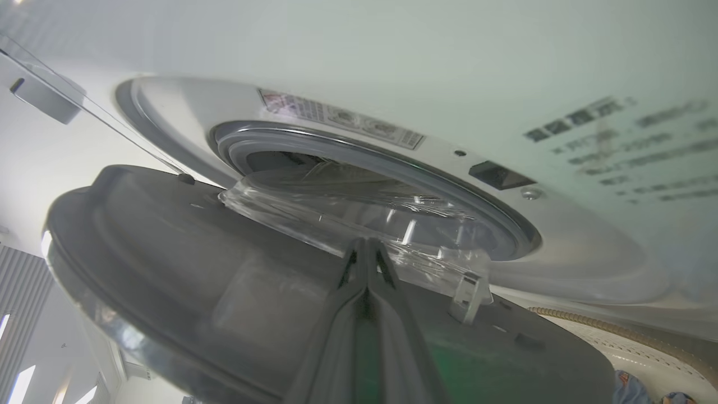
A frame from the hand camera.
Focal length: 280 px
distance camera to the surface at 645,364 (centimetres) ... 35
